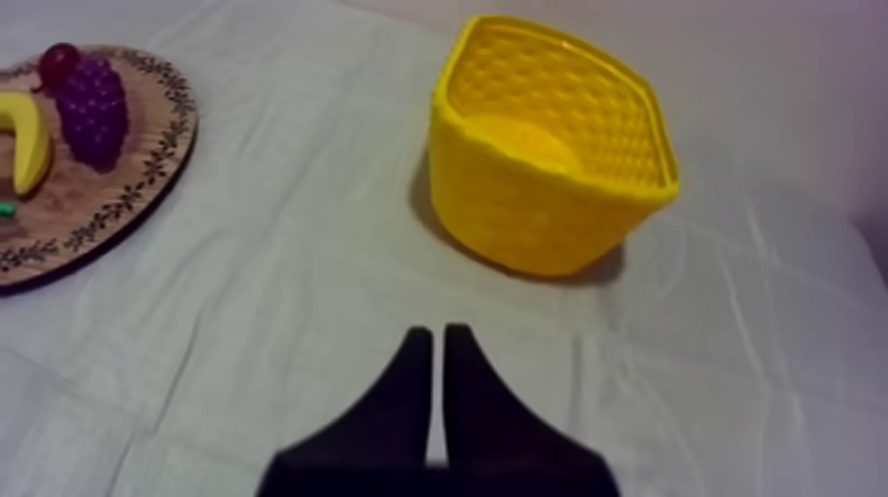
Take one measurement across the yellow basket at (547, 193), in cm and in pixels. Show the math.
Real size ≈ 15.8 cm
Edge pixels: (432, 98), (654, 209)
Size in the image = √((654 - 432)² + (209 - 98)²) = 248 px
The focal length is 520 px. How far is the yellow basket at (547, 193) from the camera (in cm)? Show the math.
Depth = focal length · real size / size in the image = 520 · 15.8 / 248 = 33.1 cm
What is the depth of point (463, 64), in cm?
40.1
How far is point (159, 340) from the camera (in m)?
0.265
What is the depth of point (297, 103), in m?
0.436
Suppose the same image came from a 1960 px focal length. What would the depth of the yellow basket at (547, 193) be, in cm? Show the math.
Depth = focal length · real size / size in the image = 1960 · 15.8 / 248 = 124.9 cm
